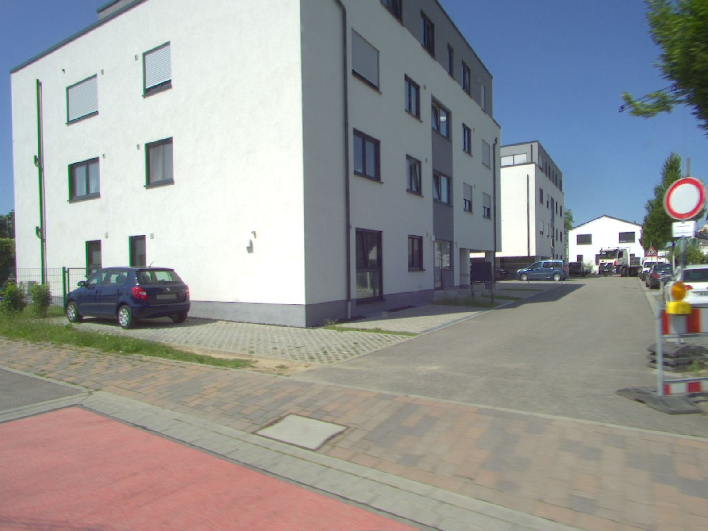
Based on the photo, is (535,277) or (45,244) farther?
(535,277)

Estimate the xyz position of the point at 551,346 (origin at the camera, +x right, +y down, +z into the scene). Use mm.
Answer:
(3813, 1495, 8211)

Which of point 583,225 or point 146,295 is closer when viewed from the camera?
point 146,295

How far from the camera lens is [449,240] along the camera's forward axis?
19.4 metres

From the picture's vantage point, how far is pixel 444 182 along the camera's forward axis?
20.5 m

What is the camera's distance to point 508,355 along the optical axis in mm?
7352

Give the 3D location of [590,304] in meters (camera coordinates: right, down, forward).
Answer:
(9.06, 1.44, 16.22)

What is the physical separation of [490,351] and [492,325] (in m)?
3.67

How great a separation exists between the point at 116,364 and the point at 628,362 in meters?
8.18

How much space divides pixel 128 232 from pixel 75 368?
921 cm

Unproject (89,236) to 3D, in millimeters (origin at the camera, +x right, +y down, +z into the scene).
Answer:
(-9804, -1007, 16534)

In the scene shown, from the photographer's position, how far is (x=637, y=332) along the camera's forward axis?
9.87 metres

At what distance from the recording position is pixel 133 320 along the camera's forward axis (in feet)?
35.4

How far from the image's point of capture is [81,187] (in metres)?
17.6

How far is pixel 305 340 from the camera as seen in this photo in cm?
899

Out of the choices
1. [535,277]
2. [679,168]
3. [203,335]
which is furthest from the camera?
[535,277]

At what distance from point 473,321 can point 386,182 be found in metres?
5.41

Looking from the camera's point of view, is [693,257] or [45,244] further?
[693,257]

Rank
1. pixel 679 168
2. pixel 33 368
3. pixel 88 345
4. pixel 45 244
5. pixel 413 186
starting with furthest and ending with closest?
pixel 679 168 > pixel 45 244 > pixel 413 186 > pixel 88 345 > pixel 33 368

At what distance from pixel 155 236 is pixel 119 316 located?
13.0 feet

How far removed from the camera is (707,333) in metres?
4.54

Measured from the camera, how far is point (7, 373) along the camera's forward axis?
6870 mm

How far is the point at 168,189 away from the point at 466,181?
545 inches
